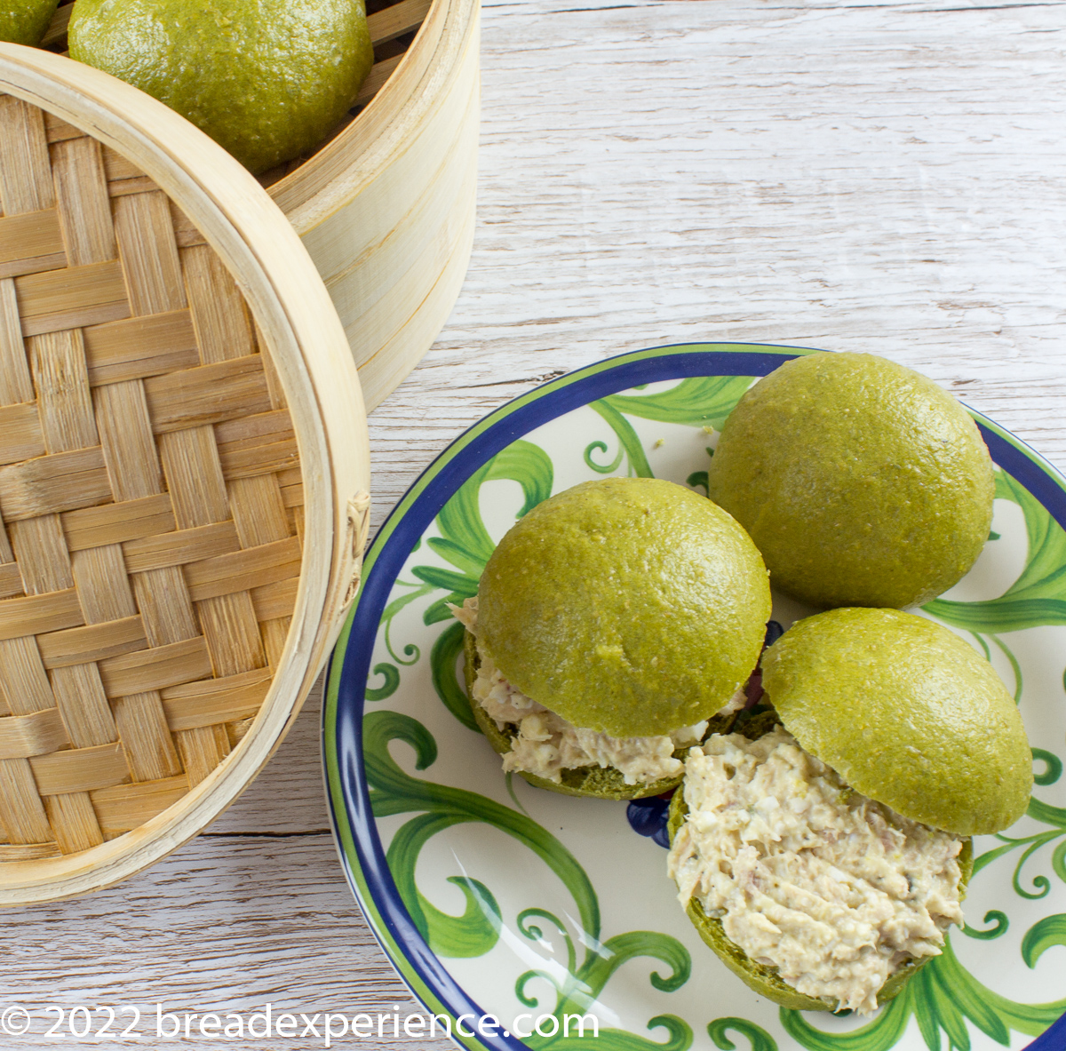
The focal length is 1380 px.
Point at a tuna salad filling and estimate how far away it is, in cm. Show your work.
Pixel: (810, 869)
Opposite edges: (684, 771), (936, 954)
Apparent size = sqrt((936 - 684)**2 + (954 - 771)**2) = 311 px
True size ~ 8.4 cm
Depth = focal length * true size / apparent size = 1380 * 8.4 / 311 = 37.3 cm
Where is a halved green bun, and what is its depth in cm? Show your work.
Pixel: (771, 975)
Opposite edges: (671, 840), (902, 985)
Apparent size = sqrt((902 - 671)**2 + (985 - 840)**2) = 273 px
True size ~ 7.5 cm
Depth = focal length * true size / apparent size = 1380 * 7.5 / 273 = 37.9 cm
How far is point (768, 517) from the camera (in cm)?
40.4
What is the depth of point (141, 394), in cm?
32.7
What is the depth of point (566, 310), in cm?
49.5
